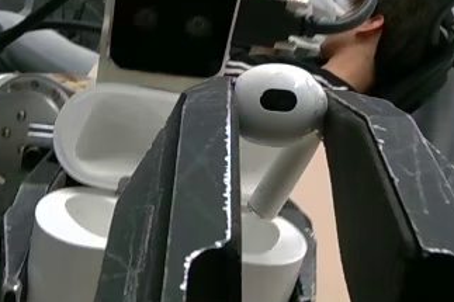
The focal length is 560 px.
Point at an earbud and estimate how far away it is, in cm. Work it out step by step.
Position in the image: (281, 104)
Opposite edges: (281, 65), (281, 145)
Apparent span = 145 - 65 = 80 px
Real span ≈ 1.5 cm
Depth = focal length × real span / apparent span = 560 × 1.5 / 80 = 10.5 cm
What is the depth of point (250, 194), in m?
0.15
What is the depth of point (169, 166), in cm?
6.9
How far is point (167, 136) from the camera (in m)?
0.08
